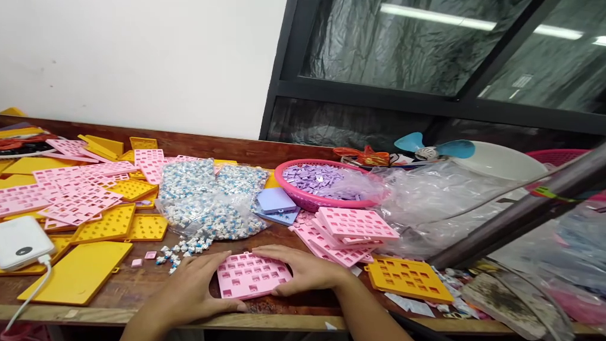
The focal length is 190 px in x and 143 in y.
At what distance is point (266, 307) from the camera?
0.293 meters

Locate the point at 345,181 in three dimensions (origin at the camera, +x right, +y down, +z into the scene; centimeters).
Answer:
(11.1, 4.4, 58.2)

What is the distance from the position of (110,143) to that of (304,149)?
773 millimetres

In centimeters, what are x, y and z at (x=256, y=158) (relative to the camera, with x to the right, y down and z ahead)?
(-20.3, -7.4, 81.7)

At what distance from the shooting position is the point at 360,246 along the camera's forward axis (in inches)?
17.95

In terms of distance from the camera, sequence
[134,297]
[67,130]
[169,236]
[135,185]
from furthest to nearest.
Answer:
[67,130] > [135,185] > [169,236] > [134,297]

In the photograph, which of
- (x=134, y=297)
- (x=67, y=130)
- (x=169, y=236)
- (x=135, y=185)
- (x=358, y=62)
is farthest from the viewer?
(x=358, y=62)

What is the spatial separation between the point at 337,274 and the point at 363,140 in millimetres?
931

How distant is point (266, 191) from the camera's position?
58.2 centimetres

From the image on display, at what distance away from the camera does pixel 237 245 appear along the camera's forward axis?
0.403 meters

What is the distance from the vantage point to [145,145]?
65.9 centimetres

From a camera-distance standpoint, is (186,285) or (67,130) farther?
(67,130)

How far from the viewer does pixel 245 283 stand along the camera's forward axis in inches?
11.91

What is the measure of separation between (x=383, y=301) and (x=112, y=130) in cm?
106.2

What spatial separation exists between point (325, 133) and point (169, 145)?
0.716 metres

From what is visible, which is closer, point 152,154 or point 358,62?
point 152,154

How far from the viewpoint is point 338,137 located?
40.47 inches

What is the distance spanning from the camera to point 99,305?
19.7cm

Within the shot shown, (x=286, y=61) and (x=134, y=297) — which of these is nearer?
(x=134, y=297)

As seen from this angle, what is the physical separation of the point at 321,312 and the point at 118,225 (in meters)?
0.473

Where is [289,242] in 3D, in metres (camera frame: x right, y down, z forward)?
(-0.033, 0.238, 0.461)

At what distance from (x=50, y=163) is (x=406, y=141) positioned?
1292 mm

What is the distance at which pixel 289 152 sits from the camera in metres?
0.836
